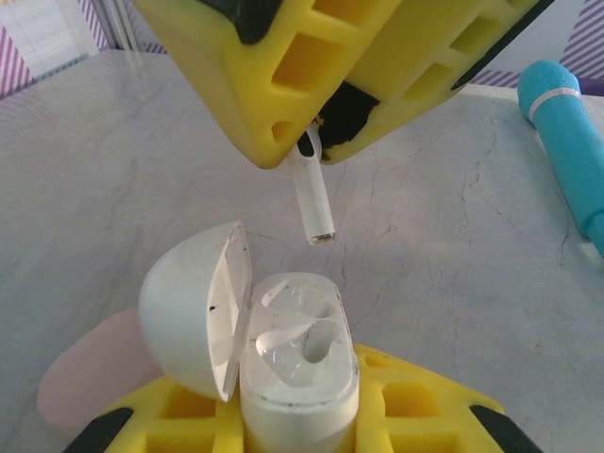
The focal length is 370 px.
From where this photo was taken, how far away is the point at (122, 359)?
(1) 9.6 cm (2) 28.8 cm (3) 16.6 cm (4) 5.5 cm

3

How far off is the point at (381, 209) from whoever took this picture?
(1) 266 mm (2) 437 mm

1

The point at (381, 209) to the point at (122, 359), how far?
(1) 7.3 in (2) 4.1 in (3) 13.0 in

1

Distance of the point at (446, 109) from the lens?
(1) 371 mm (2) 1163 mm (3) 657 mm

1

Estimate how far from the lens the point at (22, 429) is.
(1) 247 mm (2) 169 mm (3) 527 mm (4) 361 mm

2

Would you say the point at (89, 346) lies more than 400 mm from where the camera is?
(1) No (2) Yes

1

